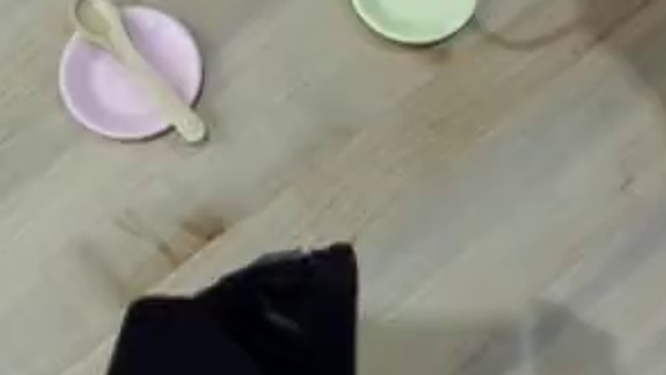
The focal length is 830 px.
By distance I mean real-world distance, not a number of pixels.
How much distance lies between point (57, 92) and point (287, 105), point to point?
~0.131 m

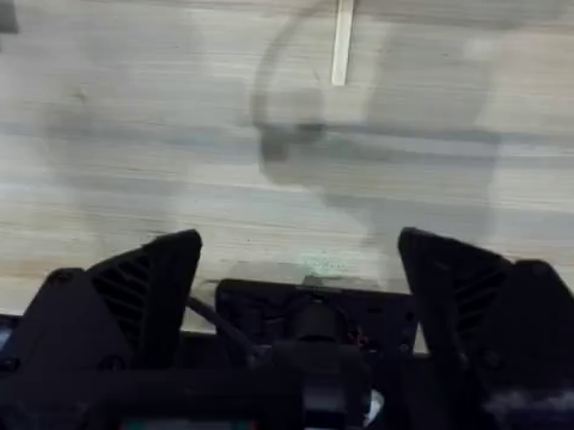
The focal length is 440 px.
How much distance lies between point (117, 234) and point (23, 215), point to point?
~0.092 m

